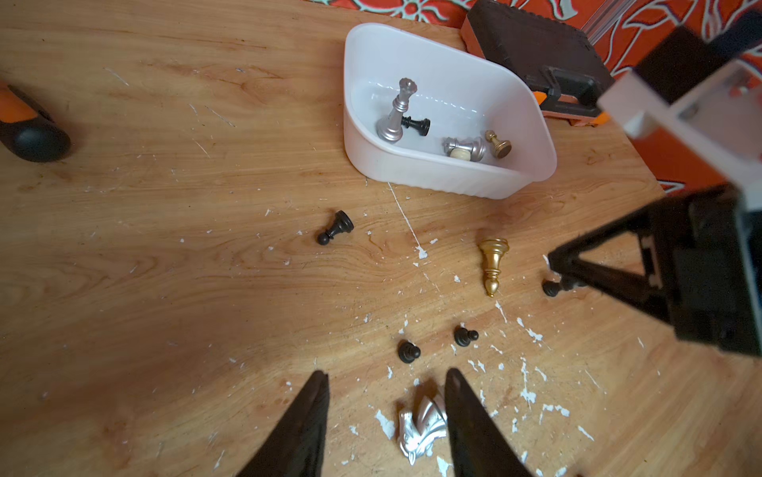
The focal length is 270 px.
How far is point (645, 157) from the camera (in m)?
0.578
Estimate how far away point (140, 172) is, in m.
0.214
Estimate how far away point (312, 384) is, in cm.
8.4
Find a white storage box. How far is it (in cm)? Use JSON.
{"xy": [472, 98], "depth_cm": 36.7}
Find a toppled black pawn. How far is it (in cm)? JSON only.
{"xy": [342, 224], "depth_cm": 23.8}
